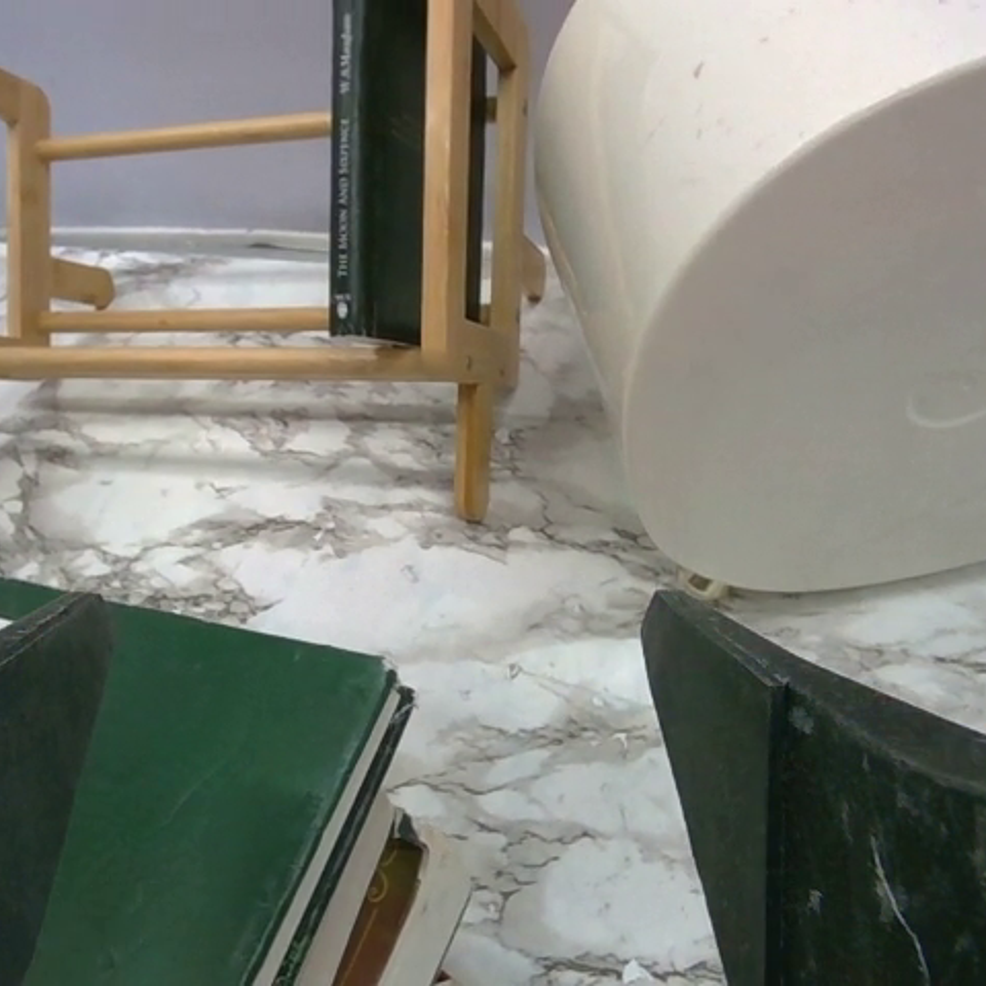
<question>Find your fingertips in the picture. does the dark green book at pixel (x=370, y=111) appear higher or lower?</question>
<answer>higher</answer>
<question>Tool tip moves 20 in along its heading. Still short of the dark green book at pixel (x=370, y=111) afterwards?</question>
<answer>no</answer>
